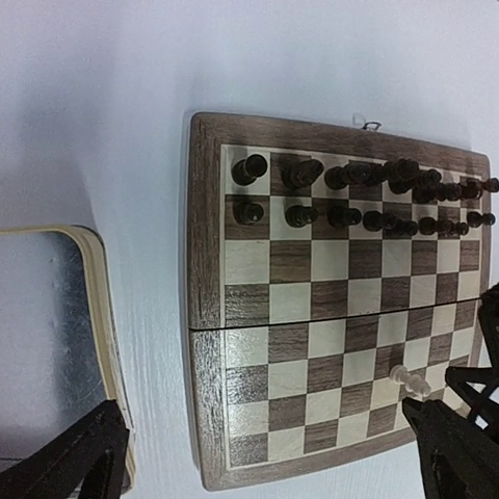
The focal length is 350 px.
Operator: Which direction, left or right, aligns the end effector with the board located at (304, 316)?
Robot: I'd say right.
Operator: Compute the depth of the board located at (304, 316) in camera coordinates. (Unit: cm) No need to be exact.
Robot: Around 25 cm.
